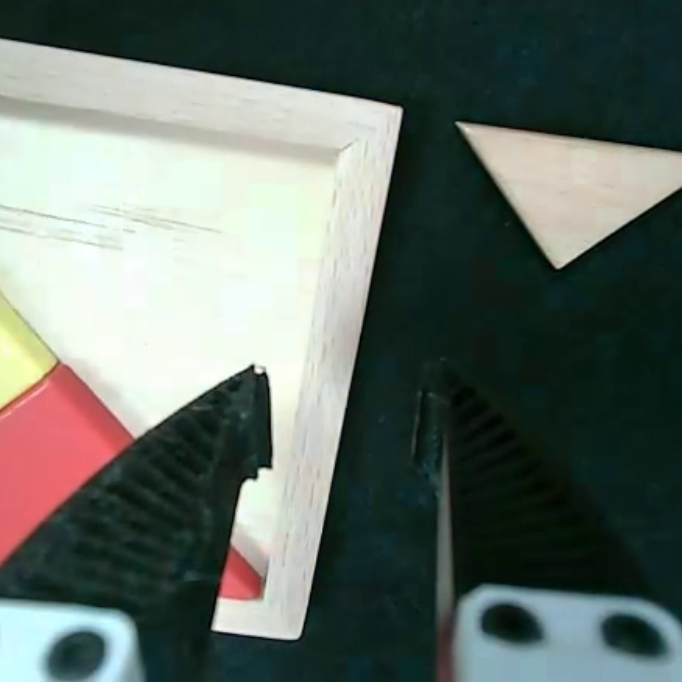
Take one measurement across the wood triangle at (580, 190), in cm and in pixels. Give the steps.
Physical span ≈ 2.3 cm
Opposite edges: (570, 262), (588, 139)
Span in pixels = √((588 − 570)² + (262 − 139)²) = 124 px
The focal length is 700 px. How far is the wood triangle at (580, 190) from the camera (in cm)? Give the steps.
Depth = focal length × physical span / span in pixels = 700 × 2.3 / 124 = 13.0 cm
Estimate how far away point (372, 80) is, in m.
0.13
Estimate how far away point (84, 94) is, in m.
0.13
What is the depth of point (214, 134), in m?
0.14
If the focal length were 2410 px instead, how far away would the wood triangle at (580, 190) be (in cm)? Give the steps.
Depth = focal length × physical span / span in pixels = 2410 × 2.3 / 124 = 44.7 cm
